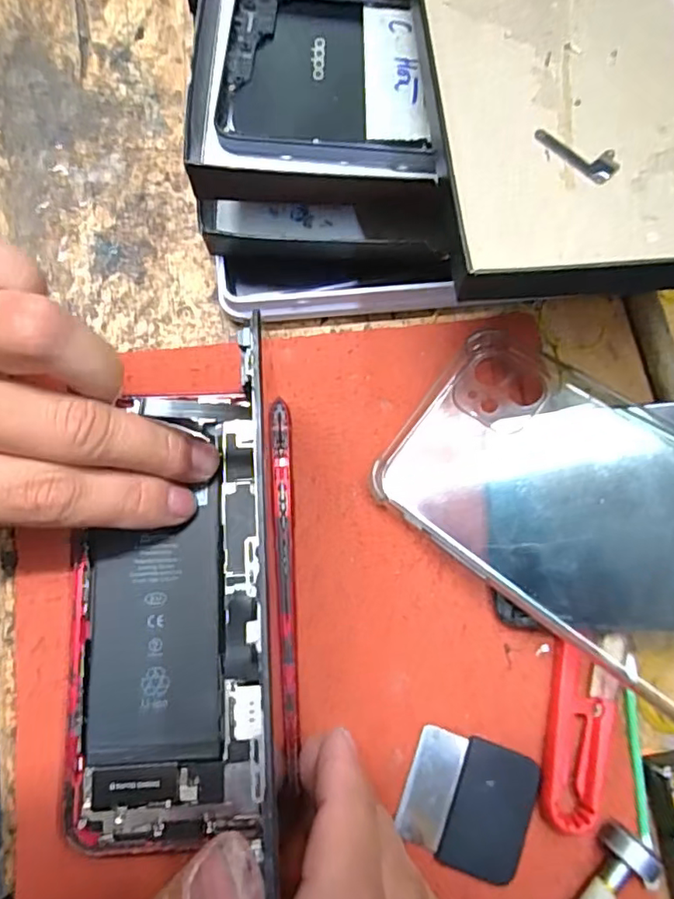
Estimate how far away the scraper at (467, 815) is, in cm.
19.6
